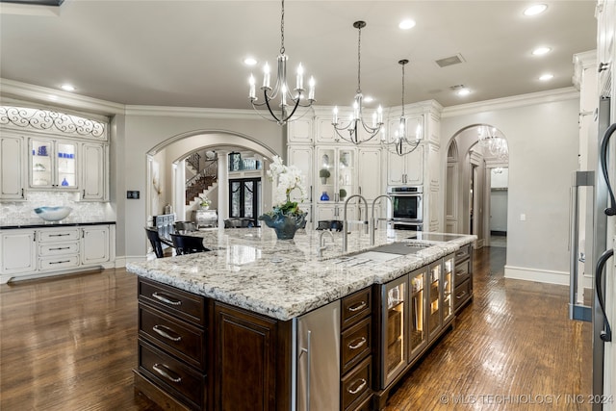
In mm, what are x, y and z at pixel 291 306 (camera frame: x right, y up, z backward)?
(-68, -406, -1292)

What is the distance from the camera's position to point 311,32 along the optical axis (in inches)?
132

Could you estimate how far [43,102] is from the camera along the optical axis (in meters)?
5.28

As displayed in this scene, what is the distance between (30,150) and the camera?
207 inches

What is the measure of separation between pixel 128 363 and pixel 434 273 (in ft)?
8.46

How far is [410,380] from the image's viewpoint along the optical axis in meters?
2.30

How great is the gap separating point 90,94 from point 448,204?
7.91m

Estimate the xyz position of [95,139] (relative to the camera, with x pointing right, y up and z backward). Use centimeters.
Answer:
(-400, 125, -607)

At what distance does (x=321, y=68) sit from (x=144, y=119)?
388 cm

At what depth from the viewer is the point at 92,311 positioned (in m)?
3.71

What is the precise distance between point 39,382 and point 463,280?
3.92 m

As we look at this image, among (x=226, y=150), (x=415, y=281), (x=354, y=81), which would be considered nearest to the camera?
(x=415, y=281)

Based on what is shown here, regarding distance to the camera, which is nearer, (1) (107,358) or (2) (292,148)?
(1) (107,358)

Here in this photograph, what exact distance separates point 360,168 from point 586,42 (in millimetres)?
3546

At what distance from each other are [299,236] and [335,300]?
213 centimetres

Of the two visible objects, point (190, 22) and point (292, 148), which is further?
point (292, 148)

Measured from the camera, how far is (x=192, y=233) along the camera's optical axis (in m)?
3.97

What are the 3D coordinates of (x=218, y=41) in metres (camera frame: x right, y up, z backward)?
(-0.99, 1.82, -3.58)

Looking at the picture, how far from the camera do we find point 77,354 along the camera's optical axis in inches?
105

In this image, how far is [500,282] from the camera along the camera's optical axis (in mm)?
5160

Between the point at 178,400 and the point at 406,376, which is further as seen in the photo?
the point at 406,376

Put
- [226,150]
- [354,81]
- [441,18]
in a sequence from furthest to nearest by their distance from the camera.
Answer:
[226,150], [354,81], [441,18]

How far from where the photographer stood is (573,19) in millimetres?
3094
